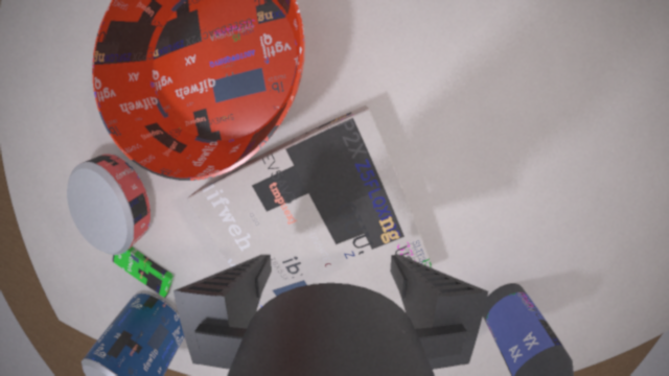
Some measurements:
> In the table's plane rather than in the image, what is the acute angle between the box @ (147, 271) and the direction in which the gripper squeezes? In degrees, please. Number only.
31
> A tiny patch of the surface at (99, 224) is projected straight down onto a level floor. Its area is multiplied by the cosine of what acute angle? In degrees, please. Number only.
0
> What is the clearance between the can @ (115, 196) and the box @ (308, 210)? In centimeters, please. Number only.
6
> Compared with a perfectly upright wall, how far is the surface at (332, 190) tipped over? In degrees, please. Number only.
90
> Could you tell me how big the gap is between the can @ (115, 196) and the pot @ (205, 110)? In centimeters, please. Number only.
5
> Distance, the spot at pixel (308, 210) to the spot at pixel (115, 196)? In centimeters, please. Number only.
15
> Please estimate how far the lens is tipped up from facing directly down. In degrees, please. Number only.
20
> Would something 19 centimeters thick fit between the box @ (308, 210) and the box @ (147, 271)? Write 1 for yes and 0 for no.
0
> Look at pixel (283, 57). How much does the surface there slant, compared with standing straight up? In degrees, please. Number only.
90
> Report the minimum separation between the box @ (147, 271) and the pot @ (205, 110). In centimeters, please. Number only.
13
